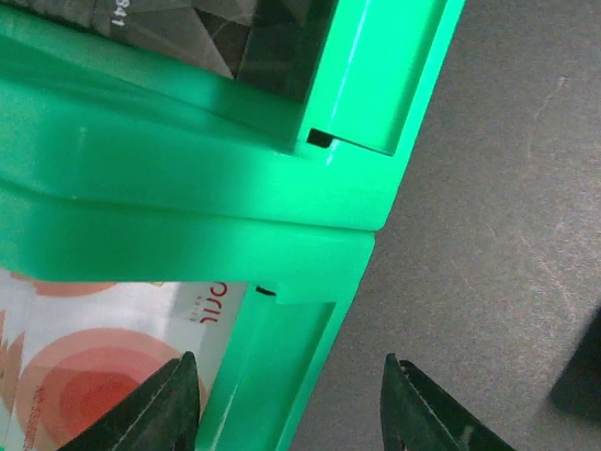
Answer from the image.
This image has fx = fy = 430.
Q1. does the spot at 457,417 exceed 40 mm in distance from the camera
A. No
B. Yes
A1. B

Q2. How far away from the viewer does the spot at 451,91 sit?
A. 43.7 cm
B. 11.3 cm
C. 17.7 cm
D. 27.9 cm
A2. B

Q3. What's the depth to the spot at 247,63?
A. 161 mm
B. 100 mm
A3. B

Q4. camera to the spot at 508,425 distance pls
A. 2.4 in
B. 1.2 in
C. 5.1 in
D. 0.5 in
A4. C

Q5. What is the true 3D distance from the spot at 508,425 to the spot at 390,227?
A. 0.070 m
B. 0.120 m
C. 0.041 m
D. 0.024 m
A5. A

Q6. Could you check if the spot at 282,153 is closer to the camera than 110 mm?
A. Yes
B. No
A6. A

